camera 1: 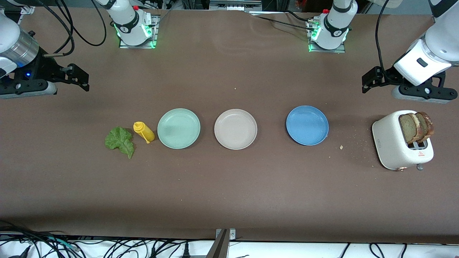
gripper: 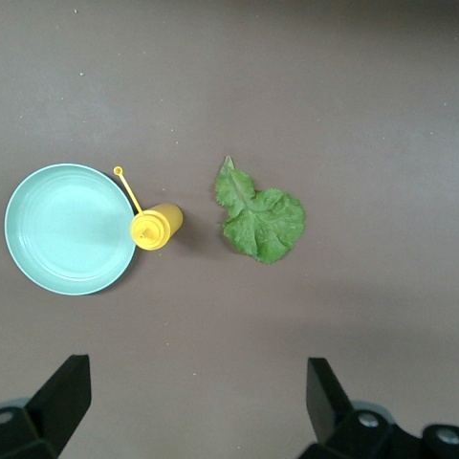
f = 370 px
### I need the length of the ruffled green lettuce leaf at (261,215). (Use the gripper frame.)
about 145 mm

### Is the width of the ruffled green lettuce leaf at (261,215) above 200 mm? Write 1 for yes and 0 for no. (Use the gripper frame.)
0

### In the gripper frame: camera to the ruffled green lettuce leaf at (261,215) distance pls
about 559 mm

